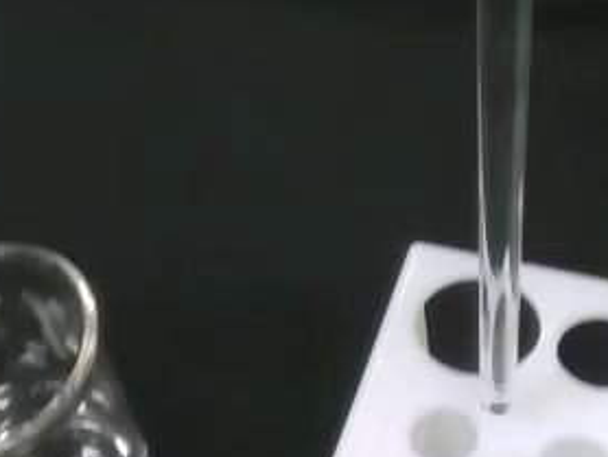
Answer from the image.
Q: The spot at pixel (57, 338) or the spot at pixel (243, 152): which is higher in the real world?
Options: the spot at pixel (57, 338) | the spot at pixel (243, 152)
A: the spot at pixel (57, 338)
